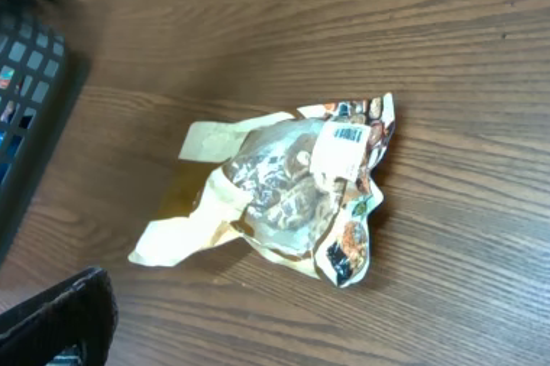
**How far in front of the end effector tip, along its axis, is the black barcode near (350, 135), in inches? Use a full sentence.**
Along the gripper's pointing direction, the black barcode near (350, 135) lies ahead of the fingertips by 10 inches.

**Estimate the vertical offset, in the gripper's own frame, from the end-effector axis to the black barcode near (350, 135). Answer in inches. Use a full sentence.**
The TCP, moving up or down in gripper coordinates to center on the black barcode near (350, 135), needs to go 4 inches down.

